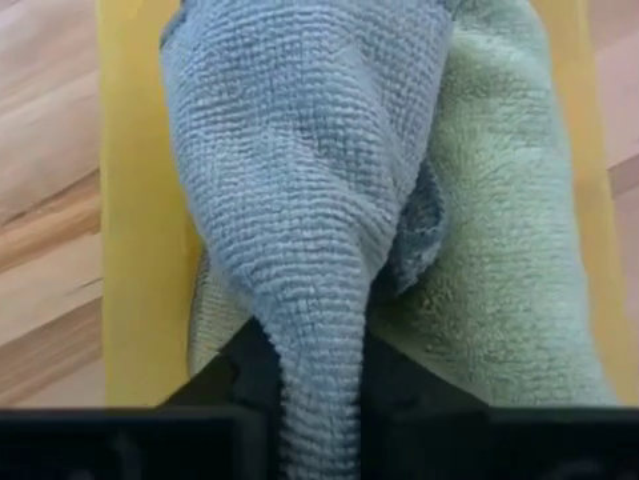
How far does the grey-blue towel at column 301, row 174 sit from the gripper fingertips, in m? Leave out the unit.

0.047

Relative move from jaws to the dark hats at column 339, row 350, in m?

Not in this picture

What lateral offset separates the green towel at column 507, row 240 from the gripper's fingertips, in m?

right 0.041

